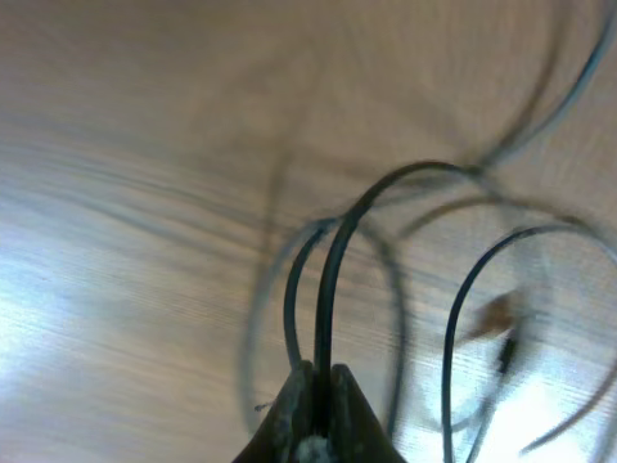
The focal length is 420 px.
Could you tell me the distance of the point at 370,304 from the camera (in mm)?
210

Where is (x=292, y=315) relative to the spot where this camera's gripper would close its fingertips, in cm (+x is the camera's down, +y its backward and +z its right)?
(0.9, -12.1, -1.2)

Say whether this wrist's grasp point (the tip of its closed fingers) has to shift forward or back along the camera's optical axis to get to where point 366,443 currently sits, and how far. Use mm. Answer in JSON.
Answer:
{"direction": "back", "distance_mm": 36}

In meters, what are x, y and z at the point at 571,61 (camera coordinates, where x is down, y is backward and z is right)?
(-0.075, -0.177, 0.116)

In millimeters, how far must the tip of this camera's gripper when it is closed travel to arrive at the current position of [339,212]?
116

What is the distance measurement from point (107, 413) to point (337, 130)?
0.663ft

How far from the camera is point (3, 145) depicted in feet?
0.704

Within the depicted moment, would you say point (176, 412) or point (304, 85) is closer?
point (304, 85)

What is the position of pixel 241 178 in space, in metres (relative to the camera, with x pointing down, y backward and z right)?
(-0.026, -0.204, -0.032)

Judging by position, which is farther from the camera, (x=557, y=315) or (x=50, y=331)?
(x=50, y=331)

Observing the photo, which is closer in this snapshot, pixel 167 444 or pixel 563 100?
pixel 563 100

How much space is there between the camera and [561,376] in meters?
0.206

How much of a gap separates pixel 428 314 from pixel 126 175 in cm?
16.6

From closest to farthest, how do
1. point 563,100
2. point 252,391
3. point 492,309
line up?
point 563,100 → point 492,309 → point 252,391

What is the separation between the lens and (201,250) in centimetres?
21.4

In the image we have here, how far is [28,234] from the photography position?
0.223 meters

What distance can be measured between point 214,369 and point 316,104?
14.8 cm

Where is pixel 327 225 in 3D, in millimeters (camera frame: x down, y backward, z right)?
(-3, -204, 9)

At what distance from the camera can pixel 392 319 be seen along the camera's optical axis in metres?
0.210

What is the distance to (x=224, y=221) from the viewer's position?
0.210 m

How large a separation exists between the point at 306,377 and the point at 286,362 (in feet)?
0.474

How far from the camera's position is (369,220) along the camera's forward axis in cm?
20.1

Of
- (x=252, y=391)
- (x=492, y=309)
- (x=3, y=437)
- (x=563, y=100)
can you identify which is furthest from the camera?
(x=3, y=437)

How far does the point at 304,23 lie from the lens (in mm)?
187

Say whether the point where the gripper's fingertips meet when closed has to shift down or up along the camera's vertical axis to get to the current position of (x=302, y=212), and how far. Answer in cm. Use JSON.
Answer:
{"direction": "up", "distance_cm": 4.4}

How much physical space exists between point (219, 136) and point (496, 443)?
214 millimetres

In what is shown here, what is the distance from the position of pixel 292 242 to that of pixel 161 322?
84 millimetres
